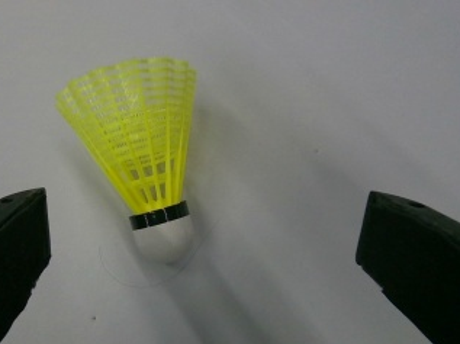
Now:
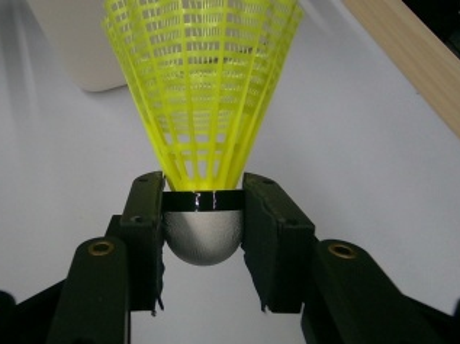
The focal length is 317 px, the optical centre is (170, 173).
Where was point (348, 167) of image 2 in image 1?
out of view
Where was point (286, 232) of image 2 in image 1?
on the gripper
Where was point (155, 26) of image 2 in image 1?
moved
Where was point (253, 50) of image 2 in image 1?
moved
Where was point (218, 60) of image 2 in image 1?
moved
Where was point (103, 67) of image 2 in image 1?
out of view
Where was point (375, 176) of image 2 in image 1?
out of view
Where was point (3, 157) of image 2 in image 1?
out of view
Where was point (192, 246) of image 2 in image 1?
moved
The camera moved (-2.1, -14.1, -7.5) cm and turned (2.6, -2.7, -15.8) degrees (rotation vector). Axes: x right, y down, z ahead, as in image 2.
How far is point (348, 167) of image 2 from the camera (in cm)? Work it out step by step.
Same point in image 1: out of view, so can't triangulate
Estimated depth ≈ 30.2 cm
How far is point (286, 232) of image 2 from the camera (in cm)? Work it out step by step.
Same point in image 1: it moves with the camera, so can't triangulate
Estimated depth ≈ 7.0 cm
